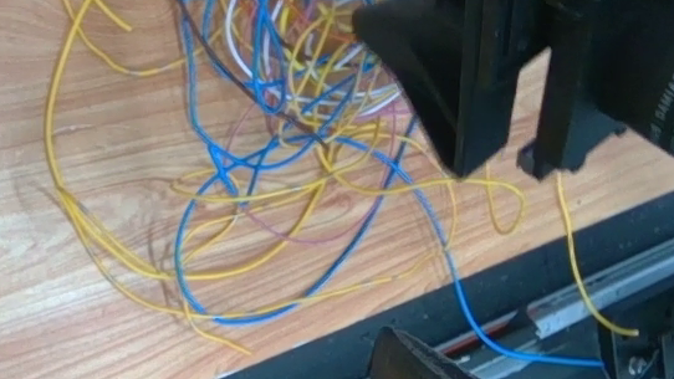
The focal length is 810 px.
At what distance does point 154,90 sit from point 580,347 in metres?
0.291

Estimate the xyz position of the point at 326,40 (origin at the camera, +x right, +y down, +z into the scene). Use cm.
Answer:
(-0.6, -6.3, 35.8)

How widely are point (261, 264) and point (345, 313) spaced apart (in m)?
0.053

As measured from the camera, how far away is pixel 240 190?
344 mm

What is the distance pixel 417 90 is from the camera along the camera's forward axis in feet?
0.980

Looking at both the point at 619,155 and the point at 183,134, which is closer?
the point at 183,134

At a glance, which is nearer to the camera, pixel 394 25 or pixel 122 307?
pixel 394 25

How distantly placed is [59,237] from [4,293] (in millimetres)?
30

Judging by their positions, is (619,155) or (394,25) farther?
(619,155)

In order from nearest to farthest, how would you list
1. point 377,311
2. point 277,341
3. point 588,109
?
1. point 588,109
2. point 277,341
3. point 377,311

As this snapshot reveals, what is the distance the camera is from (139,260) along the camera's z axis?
12.44 inches

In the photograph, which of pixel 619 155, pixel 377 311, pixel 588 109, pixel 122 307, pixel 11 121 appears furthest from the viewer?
pixel 619 155

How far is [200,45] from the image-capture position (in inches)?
12.97

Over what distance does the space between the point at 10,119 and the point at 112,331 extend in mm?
92

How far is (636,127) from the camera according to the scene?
0.238 m

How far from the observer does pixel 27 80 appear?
0.287 meters

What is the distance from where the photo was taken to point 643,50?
226 millimetres

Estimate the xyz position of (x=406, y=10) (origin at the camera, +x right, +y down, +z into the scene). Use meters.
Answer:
(0.021, -0.059, 0.282)

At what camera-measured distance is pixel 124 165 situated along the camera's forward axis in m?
0.312

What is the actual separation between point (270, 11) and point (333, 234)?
10.3 cm

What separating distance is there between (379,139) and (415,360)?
0.266m

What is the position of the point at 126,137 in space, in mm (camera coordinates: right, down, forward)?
(-83, -21, 311)

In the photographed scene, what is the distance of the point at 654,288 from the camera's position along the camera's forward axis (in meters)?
0.509
